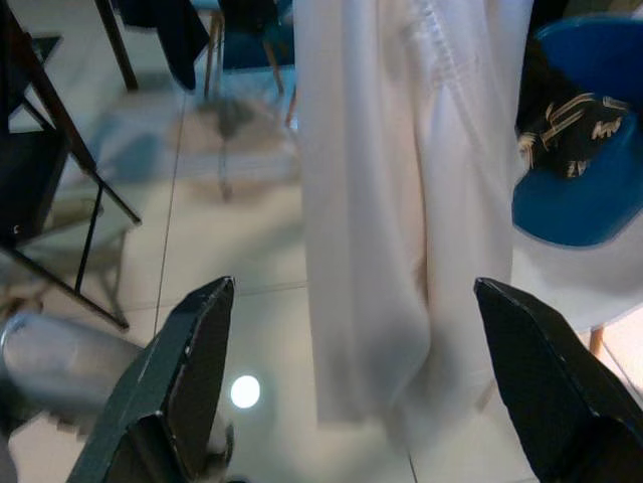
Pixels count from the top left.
distance camera the spot at pixel x=156, y=360
Use cm. 7.2 cm
Camera distance of the spot at pixel x=137, y=373 (cm)? 7.0 cm
Under 14 cm from the camera, the spot at pixel x=563, y=379? Return a boolean. true
From where this photo was taken, how far away is the spot at pixel x=581, y=371 (cm)? 7.1 cm
